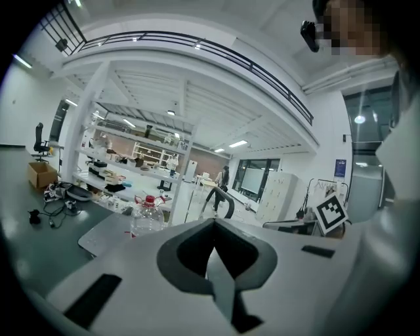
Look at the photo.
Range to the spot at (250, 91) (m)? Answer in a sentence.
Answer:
By my estimate, the spot at (250, 91) is 1.35 m from the camera.
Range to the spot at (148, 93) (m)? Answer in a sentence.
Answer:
By my estimate, the spot at (148, 93) is 2.15 m from the camera.
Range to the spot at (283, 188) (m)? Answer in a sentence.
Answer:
By my estimate, the spot at (283, 188) is 2.58 m from the camera.
